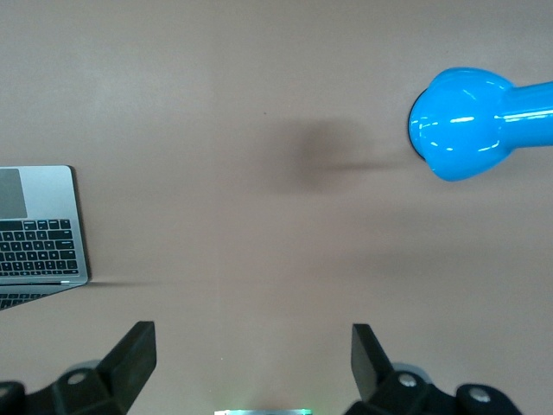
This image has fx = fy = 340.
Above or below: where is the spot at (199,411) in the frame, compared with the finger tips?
In the frame, the spot at (199,411) is below the finger tips.
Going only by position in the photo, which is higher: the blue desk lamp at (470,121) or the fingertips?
In the photo, the blue desk lamp at (470,121) appears higher than the fingertips.
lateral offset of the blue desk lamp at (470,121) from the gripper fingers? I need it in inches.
7.3 inches to the right, approximately.
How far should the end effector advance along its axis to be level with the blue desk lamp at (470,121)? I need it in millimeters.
Roughly 151 millimeters ahead of the tips.
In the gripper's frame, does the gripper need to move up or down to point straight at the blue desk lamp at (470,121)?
Go up.
